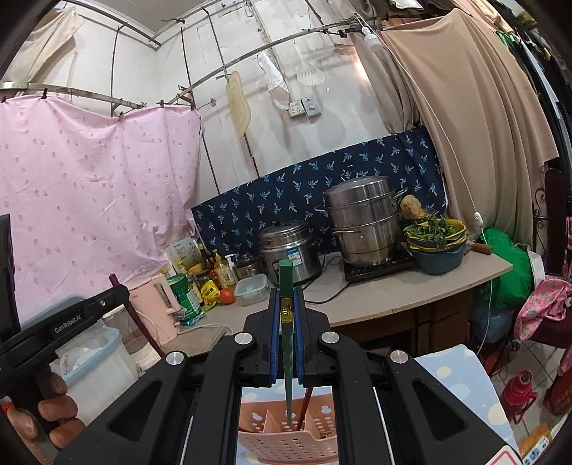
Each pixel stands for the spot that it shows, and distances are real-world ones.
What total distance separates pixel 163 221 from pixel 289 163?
785 mm

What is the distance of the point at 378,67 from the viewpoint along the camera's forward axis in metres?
0.856

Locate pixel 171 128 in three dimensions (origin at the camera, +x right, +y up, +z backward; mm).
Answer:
(-692, 664, -1069)

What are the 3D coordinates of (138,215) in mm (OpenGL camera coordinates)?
(-740, 124, -913)

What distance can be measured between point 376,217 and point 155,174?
109.7 cm

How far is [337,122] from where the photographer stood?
44.15 inches

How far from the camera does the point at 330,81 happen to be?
1058mm

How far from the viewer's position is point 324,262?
1.158 m

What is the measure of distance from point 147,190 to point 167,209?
16.1 centimetres

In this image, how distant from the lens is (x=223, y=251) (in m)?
1.359

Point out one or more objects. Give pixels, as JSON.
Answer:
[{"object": "spotted cloth", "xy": [461, 372]}, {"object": "green chopstick", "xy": [286, 322]}]

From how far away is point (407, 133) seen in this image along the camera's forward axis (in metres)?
0.937

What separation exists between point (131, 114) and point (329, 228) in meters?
1.297

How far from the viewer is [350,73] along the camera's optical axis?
1.022 metres

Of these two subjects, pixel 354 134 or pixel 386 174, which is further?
pixel 354 134

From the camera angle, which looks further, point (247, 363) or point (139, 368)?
point (139, 368)

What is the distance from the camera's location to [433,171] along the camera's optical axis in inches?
34.95

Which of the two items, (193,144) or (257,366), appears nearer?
(257,366)
